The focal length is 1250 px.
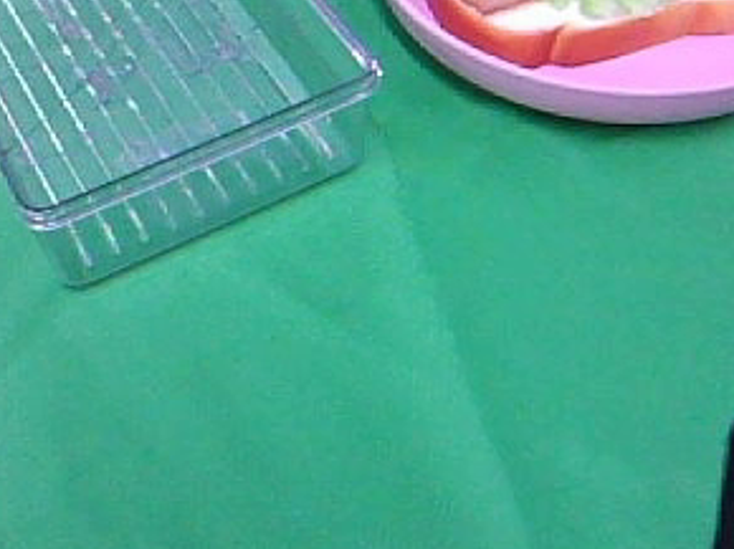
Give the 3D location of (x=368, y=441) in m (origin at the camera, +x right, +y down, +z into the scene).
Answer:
(0.000, 0.053, 0.401)

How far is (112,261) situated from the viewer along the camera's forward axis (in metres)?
0.44

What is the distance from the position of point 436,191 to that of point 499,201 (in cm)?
2.4

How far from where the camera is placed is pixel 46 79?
49.7 cm

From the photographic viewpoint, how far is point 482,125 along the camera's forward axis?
0.48m

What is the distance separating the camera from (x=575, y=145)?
1.556 feet

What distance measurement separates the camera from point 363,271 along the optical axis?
1.444 ft

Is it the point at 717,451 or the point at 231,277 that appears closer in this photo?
the point at 717,451

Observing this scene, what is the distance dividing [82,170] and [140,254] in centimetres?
5.0

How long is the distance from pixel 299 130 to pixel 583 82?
0.353 ft

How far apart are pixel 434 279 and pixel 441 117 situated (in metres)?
0.08

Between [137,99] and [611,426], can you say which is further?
[137,99]

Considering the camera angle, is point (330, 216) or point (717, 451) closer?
point (717, 451)

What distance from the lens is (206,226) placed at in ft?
1.47

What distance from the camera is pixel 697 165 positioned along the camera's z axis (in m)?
0.47

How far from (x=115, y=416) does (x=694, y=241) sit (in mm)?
210

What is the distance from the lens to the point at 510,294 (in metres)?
0.43

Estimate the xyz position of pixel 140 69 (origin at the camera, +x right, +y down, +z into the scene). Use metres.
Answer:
(-0.092, -0.083, 0.499)

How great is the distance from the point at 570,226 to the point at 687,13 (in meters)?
0.11

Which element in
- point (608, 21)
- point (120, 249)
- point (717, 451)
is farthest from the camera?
point (608, 21)

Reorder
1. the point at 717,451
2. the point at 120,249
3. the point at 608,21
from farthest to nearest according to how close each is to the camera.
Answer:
the point at 608,21 → the point at 120,249 → the point at 717,451

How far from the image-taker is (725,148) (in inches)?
18.61

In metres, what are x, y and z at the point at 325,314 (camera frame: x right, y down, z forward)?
(-0.014, 0.014, 0.429)
